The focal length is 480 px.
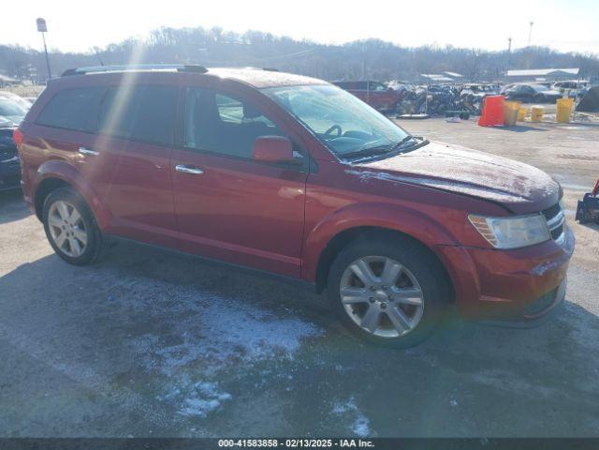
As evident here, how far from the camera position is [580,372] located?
3012 millimetres

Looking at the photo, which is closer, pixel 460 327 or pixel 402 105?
pixel 460 327

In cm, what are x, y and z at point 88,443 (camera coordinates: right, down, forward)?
(-108, 112, 246)

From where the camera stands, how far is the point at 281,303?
3973mm

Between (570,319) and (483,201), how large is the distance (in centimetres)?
155

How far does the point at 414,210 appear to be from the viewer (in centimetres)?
294

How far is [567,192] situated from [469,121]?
1494cm

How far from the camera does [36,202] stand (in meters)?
4.81

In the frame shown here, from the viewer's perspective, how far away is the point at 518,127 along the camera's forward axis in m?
18.2

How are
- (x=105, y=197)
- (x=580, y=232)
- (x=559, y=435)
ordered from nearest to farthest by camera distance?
1. (x=559, y=435)
2. (x=105, y=197)
3. (x=580, y=232)

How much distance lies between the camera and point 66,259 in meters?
4.78

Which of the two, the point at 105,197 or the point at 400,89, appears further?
the point at 400,89

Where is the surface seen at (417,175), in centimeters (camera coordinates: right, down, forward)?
(76, -32, 310)

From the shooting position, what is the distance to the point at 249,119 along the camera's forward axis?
358cm

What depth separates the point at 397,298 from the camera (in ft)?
10.2

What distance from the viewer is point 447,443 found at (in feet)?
8.04

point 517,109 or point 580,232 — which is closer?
point 580,232

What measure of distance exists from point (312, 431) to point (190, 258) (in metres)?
1.93

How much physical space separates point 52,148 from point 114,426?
2.97 metres

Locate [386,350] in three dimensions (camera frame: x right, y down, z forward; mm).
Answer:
(589, 850, 3270)

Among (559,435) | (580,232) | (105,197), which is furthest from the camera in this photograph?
(580,232)

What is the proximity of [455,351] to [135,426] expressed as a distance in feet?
6.81

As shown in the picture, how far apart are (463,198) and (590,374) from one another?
4.51 feet
